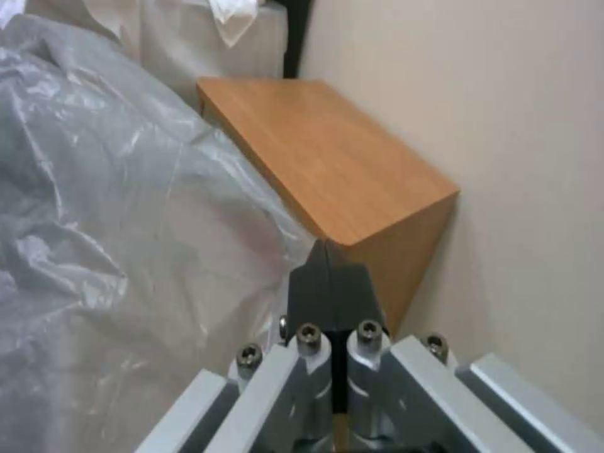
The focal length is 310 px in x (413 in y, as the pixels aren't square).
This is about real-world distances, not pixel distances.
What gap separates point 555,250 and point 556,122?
0.15 meters

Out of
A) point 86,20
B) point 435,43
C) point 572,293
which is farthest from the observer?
point 435,43

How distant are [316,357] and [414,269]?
55.3 cm

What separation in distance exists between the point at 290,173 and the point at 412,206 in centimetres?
19.3

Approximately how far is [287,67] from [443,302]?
584 mm

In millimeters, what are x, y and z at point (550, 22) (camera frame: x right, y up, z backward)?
(365, 229, -446)

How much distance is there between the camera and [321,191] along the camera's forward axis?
41.9cm

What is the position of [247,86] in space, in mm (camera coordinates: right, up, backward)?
(-109, 212, -604)

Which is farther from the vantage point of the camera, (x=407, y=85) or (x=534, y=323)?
(x=407, y=85)

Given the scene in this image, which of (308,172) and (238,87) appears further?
(238,87)

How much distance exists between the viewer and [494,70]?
50.7 cm

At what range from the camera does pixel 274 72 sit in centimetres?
78.4

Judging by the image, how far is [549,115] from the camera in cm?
46.4

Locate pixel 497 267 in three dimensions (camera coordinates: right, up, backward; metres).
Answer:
(0.356, -0.052, -0.554)

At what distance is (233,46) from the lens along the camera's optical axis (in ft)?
2.17

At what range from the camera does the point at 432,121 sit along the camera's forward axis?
0.60m

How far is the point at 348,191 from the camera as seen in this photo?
441 millimetres

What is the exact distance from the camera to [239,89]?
580mm

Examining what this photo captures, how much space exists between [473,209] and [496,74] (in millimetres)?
177

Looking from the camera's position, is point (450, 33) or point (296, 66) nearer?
point (450, 33)

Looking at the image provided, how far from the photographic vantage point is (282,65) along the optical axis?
797mm

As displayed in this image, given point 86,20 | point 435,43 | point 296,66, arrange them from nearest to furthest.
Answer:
point 86,20 → point 435,43 → point 296,66

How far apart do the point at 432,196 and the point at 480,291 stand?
191 millimetres
